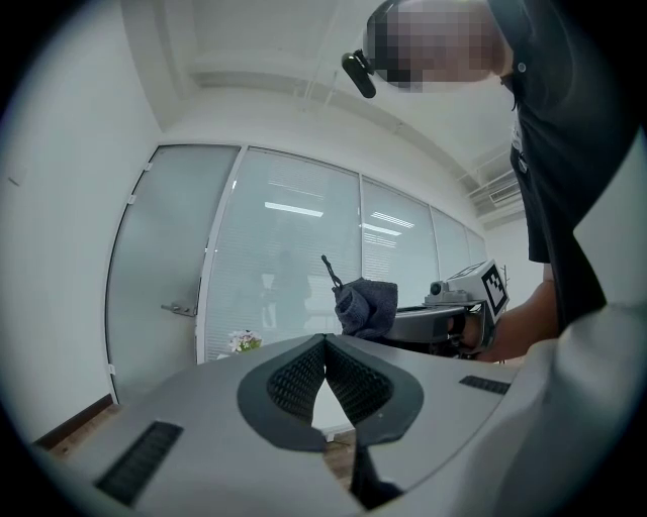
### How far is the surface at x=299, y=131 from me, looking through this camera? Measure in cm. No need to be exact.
Roughly 120 cm.

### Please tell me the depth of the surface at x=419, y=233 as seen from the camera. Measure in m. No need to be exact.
Roughly 1.43 m.

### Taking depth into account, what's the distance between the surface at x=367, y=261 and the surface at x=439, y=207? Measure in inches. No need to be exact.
Roughly 57 in.

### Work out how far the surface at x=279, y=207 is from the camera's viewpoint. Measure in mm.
Roughly 1039 mm.

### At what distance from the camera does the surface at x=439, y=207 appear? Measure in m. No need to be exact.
Roughly 1.65 m.

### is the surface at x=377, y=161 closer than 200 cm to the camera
Yes.

